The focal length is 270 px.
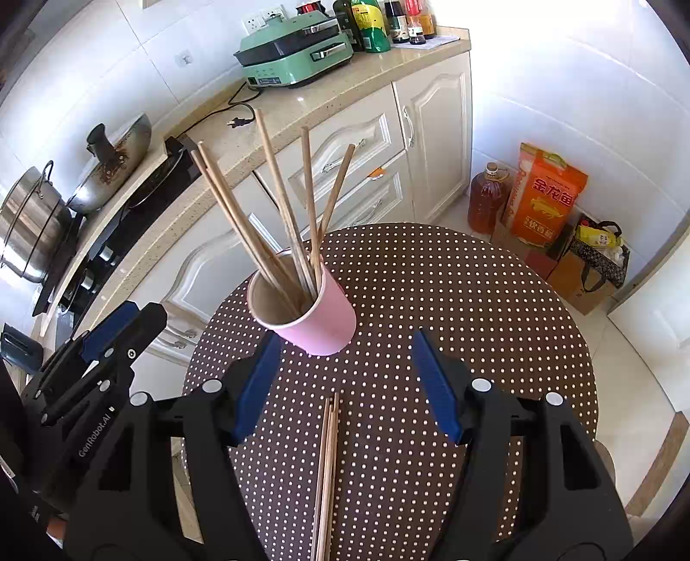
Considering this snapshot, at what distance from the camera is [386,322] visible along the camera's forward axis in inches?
12.60

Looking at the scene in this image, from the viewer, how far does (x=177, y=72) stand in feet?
1.958

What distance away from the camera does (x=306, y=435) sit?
280mm

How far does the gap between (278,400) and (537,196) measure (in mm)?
1010

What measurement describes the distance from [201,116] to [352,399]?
3.307ft

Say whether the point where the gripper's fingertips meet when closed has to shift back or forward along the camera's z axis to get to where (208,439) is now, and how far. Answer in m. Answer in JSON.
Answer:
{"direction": "back", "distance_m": 0.077}

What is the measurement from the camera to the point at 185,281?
51.9 cm

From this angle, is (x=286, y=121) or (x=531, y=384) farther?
(x=286, y=121)

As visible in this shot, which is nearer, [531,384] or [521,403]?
[521,403]

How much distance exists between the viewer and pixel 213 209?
47.3 cm

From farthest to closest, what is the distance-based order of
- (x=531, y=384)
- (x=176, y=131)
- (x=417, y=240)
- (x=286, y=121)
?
1. (x=176, y=131)
2. (x=286, y=121)
3. (x=417, y=240)
4. (x=531, y=384)

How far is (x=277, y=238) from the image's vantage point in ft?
2.095

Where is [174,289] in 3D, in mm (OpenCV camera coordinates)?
(-388, 49, 508)

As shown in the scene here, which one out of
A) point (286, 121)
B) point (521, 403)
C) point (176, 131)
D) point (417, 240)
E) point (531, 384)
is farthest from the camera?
point (176, 131)

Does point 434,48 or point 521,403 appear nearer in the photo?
point 521,403

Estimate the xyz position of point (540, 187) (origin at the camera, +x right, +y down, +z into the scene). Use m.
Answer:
(0.695, -0.286, 0.735)

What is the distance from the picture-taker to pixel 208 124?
2.184 feet

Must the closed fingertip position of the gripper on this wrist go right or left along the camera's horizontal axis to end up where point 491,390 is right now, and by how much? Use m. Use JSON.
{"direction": "right", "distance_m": 0.045}

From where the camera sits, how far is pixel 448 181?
3.304 ft

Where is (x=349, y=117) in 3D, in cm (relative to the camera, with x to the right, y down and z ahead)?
(0.6, -34.6, 54.5)

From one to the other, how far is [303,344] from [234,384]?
20.8 cm

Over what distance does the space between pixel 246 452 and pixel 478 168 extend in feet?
4.053

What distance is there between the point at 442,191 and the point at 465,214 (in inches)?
8.92

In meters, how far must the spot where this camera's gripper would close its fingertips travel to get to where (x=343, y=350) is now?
0.200

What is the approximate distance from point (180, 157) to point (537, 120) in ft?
3.487

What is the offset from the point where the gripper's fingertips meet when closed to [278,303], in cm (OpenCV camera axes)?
(-7.3, 0.2, 14.5)

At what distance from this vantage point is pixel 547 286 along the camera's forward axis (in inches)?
10.47
